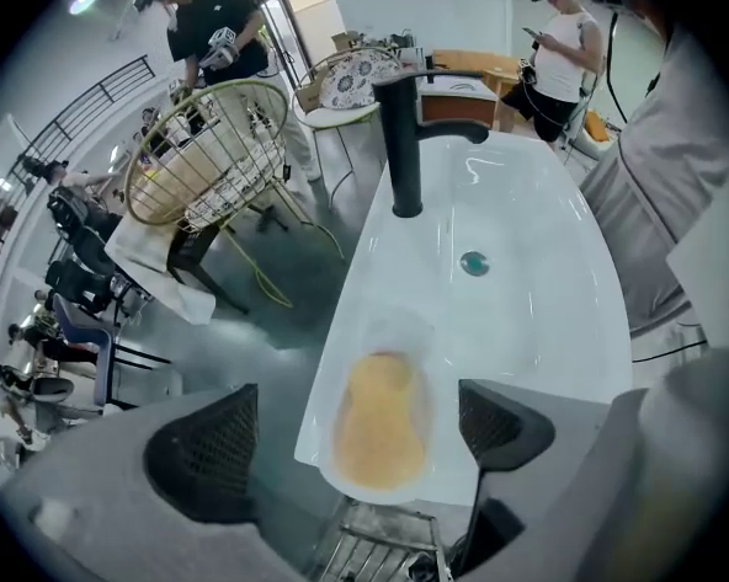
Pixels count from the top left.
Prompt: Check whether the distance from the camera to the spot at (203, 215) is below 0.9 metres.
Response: yes

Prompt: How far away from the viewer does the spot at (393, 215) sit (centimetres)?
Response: around 27.3 centimetres

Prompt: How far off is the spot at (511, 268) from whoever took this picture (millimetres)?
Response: around 318 millimetres

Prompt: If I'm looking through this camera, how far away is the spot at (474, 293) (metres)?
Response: around 0.321 metres

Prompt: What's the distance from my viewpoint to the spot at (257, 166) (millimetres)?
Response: around 436 millimetres

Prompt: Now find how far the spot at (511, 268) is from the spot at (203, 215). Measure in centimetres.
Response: around 79.4 centimetres

